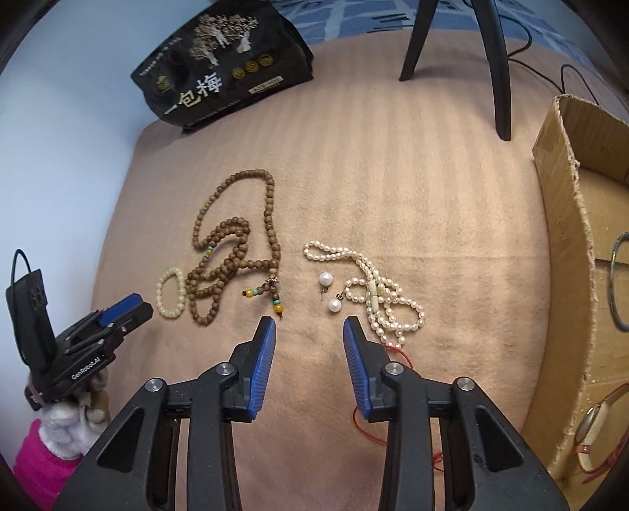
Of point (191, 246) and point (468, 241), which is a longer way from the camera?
point (191, 246)
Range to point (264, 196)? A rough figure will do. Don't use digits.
two hundred eight millimetres
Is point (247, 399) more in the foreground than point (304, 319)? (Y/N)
Y
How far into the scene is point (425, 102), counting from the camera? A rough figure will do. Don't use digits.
one hundred sixty-six millimetres
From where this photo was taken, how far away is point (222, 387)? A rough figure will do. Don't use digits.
sixty-seven millimetres
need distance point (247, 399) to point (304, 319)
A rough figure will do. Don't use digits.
ninety-nine millimetres
